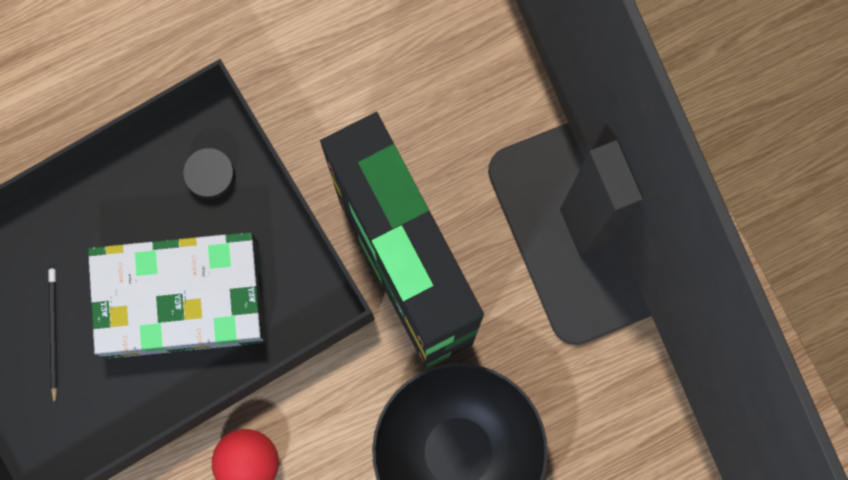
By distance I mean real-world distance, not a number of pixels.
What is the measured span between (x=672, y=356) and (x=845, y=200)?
117.5 cm

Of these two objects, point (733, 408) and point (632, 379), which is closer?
point (733, 408)

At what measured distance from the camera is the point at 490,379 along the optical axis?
1.396 metres

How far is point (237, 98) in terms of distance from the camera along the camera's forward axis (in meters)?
1.483

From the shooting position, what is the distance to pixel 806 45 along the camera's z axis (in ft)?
7.957

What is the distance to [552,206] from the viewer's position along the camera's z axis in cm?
145.7

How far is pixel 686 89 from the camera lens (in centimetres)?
241.3

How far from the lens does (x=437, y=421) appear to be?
1.427 meters

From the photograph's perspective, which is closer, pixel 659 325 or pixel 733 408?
pixel 733 408

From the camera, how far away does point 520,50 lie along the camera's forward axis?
1.495 m

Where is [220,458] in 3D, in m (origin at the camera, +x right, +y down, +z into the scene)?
(-0.198, 0.213, 1.367)

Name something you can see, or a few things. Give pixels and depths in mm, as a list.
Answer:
- box [176,295]: 1389 mm
- cylinder [209,174]: 1444 mm

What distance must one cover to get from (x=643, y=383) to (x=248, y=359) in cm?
40.5

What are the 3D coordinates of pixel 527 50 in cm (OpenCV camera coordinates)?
(11.0, -20.2, 149.5)

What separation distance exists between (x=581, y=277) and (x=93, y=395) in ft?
1.685

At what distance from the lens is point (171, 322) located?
4.544 ft

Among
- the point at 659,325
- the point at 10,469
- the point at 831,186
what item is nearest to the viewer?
the point at 659,325

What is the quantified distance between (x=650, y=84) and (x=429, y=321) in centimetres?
27.8
